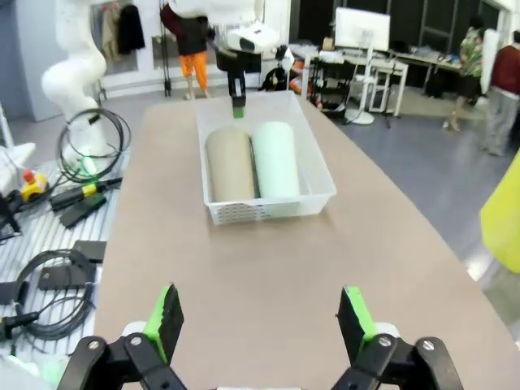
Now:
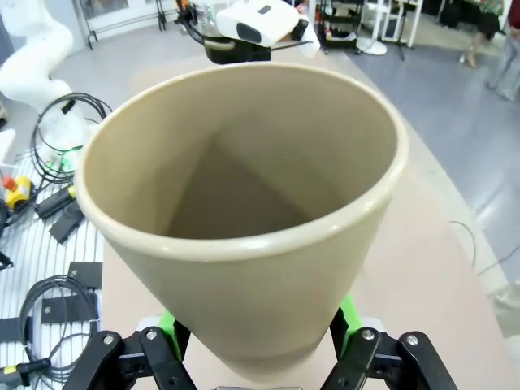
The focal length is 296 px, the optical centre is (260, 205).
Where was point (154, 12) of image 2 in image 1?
[161, 78]
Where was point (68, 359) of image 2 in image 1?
[57, 317]
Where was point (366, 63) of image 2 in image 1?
[353, 132]
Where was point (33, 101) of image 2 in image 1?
[66, 105]
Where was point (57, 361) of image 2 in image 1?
[45, 319]
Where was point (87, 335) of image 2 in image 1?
[80, 298]
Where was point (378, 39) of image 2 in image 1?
[365, 110]
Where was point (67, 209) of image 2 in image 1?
[79, 203]
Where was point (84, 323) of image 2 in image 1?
[80, 289]
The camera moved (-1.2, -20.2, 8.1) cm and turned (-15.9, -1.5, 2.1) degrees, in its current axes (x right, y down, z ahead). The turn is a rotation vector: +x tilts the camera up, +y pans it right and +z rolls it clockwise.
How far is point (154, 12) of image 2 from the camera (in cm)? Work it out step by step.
Same point in image 1: (161, 78)
Lens distortion: too large to triangulate
Depth: about 307.3 cm
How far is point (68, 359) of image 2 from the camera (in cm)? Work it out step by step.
Same point in image 1: (57, 317)
Lens distortion: too large to triangulate
Depth: about 44.8 cm
